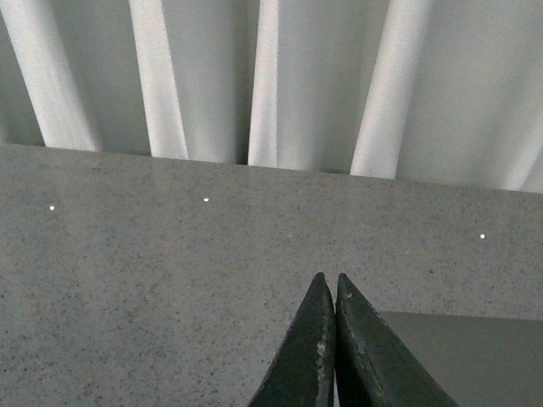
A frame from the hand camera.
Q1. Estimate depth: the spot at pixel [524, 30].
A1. about 18.6 in

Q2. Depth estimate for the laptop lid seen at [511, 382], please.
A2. about 13.4 in

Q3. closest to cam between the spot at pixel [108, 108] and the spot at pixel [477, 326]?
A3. the spot at pixel [477, 326]

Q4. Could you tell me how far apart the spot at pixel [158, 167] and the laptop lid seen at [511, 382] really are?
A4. about 17.3 in

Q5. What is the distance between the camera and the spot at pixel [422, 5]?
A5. about 17.0 in

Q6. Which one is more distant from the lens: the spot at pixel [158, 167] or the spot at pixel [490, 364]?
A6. the spot at pixel [158, 167]

